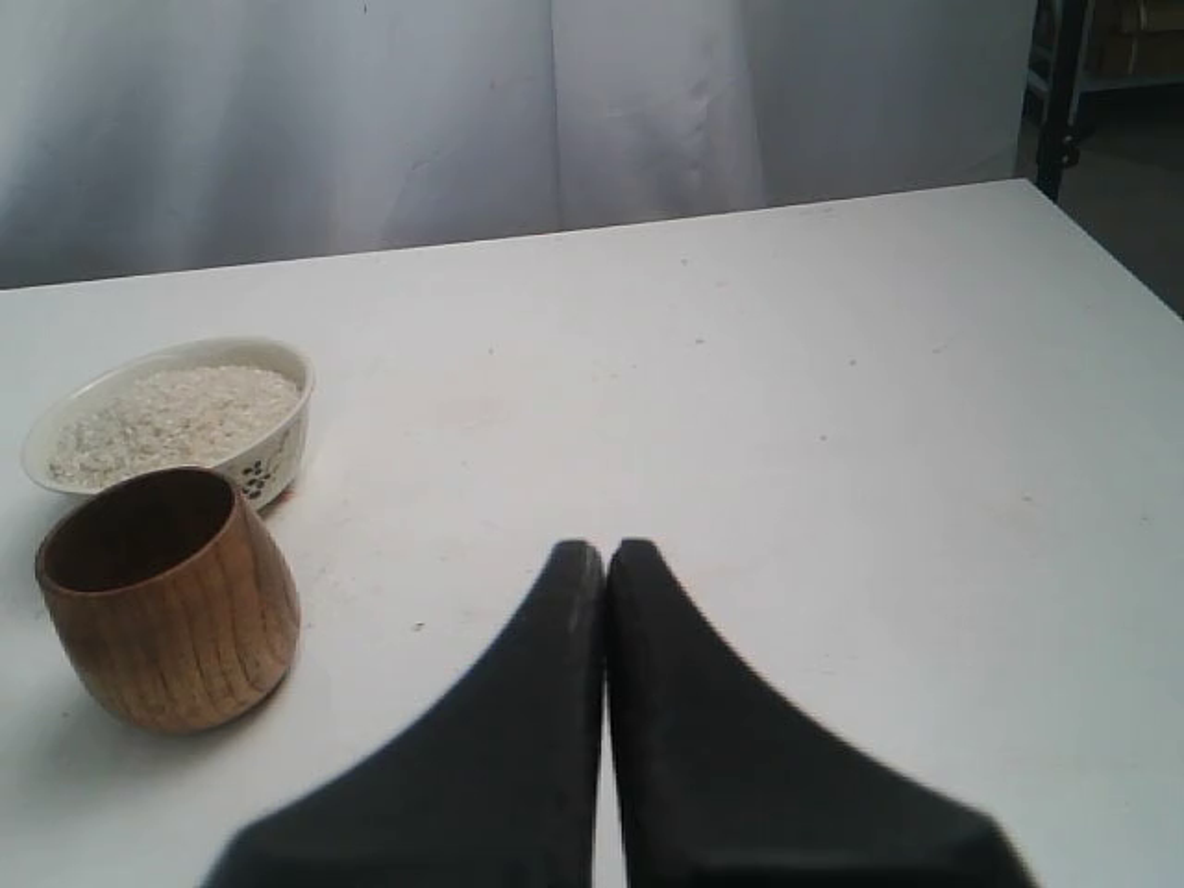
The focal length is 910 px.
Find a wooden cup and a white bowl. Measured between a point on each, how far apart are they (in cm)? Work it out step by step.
Wooden cup: at (165, 604), depth ≈ 29.1 cm
White bowl: at (280, 456), depth ≈ 41.2 cm
Gap across the image ≈ 4.1 cm
Depth gap = 41.2 - 29.1 = 12.1 cm
Straight-line distance = √(gap across the image² + depth gap²) = √(4.1² + 12.1²) = 12.8 cm
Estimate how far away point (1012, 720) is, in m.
0.30
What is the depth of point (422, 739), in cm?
7.4
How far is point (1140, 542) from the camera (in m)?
0.36
